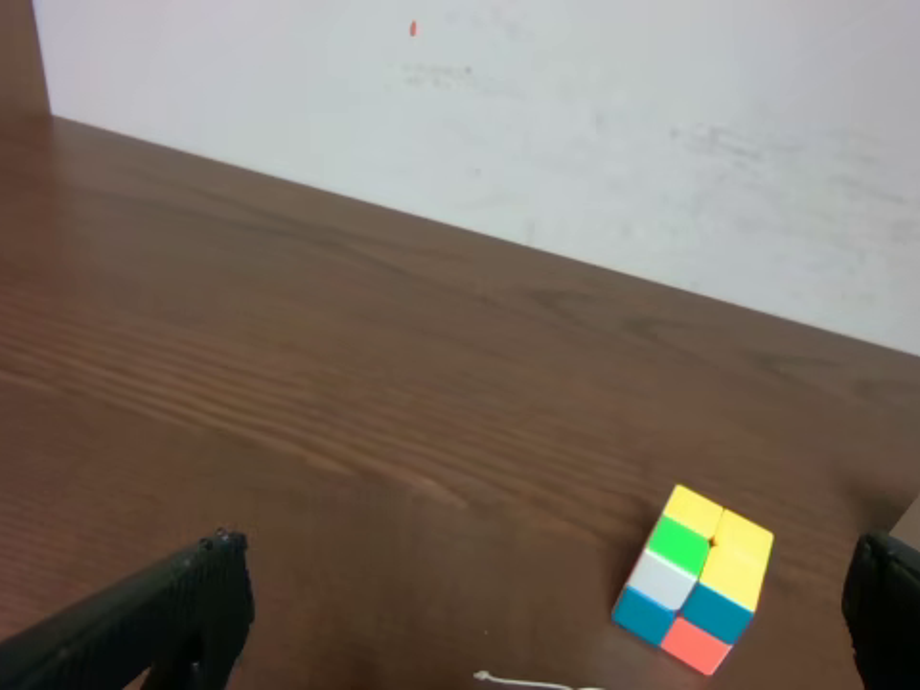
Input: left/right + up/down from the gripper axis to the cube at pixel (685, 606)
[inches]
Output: It's 2.4 inches to the right and 5.5 inches down in the gripper's frame.
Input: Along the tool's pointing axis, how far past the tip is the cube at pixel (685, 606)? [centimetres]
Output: Looks like 11.5 centimetres.
